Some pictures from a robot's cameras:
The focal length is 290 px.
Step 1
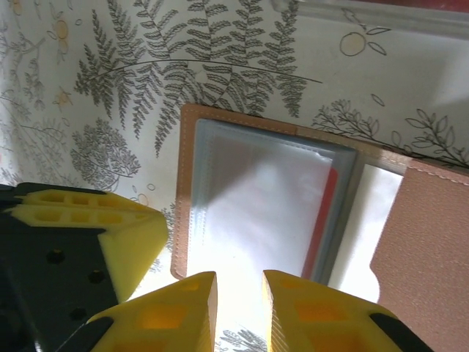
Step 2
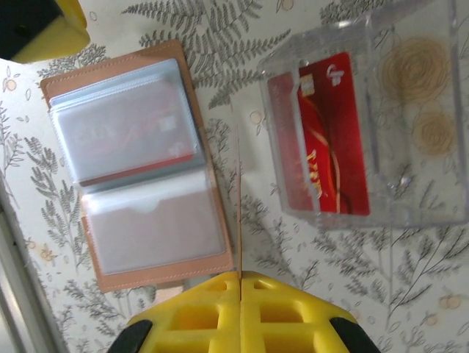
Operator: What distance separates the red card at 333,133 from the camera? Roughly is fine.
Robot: 15 cm from the camera.
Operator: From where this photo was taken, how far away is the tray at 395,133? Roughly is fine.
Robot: Approximately 18 cm.
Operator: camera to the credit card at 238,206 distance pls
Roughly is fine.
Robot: The camera is 20 cm from the credit card at 238,206.
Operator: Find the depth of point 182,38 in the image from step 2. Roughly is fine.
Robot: 19 cm from the camera.
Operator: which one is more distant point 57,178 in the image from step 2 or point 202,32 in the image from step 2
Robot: My answer is point 57,178 in the image from step 2.
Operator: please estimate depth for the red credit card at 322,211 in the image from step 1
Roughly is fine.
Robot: 11 cm.
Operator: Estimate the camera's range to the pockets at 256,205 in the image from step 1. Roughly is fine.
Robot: Looks like 12 cm.
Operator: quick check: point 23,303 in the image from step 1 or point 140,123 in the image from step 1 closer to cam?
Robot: It's point 23,303 in the image from step 1.
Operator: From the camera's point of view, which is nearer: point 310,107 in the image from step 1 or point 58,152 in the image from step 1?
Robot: Point 310,107 in the image from step 1 sits closer.
